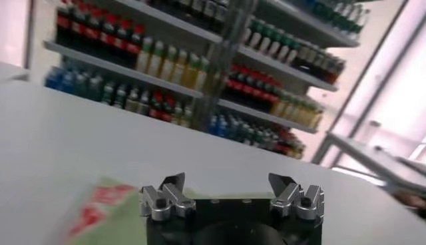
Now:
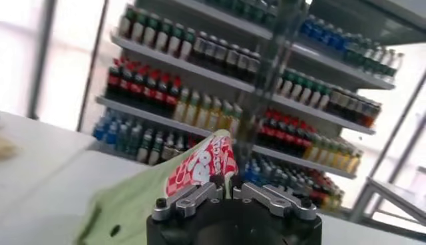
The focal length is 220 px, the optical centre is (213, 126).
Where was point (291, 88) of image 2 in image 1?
[259, 41]
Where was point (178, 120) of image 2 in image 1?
[140, 71]
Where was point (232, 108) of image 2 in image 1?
[199, 59]
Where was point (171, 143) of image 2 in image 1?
[135, 96]
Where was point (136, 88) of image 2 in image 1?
[92, 34]
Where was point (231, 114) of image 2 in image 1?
[197, 67]
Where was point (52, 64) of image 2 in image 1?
out of view
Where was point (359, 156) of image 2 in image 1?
[321, 112]
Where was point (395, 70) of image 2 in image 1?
[361, 27]
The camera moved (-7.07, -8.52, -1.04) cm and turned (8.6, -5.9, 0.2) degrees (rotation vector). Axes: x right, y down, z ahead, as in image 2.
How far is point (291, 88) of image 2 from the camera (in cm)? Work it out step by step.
In image 1: (259, 41)
Lens distortion: small
Without the rotation = (259, 41) rotated by (-8.6, 5.9, -0.2) degrees = (280, 75)
Parallax in y = 75 - 88 = -13 px
Pixels from centre = 75 - 126 = -51 px
Depth = (focal length * move down - pixels from centre * move ahead) / parallax = (220 * (-8.52) - (-51) * (-1.04)) / (-13) = (-1874.4 - 53.04) / (-13) = -1927.44 / (-13) = 148.3 cm
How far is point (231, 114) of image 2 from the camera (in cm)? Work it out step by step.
In image 1: (197, 67)
Lens distortion: small
Without the rotation = (197, 67) rotated by (-8.6, 5.9, -0.2) degrees = (220, 101)
Parallax in y = 101 - 114 = -13 px
Pixels from centre = 101 - 126 = -25 px
Depth = (focal length * move down - pixels from centre * move ahead) / parallax = (220 * (-8.52) - (-25) * (-1.04)) / (-13) = (-1874.4 - 26) / (-13) = -1900.4 / (-13) = 146.2 cm
